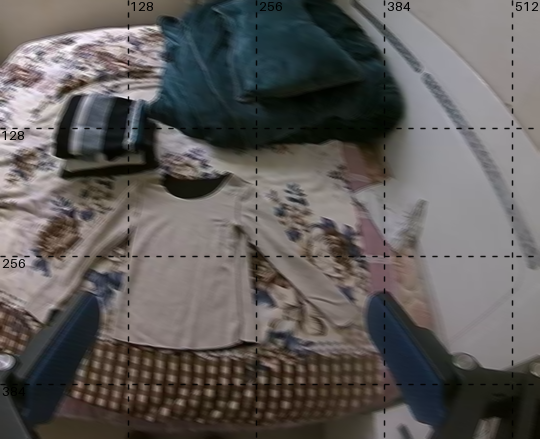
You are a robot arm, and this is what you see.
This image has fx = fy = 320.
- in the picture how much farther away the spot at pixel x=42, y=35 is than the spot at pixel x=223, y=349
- 644 mm
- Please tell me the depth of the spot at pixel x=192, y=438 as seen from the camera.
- 1072 mm
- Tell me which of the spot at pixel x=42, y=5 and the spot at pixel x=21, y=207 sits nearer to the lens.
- the spot at pixel x=21, y=207
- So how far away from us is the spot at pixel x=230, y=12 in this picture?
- 941 mm
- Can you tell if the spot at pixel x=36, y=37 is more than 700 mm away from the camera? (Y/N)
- Y
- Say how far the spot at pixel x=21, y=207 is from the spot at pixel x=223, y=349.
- 687 mm
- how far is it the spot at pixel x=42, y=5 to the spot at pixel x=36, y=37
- 224 mm
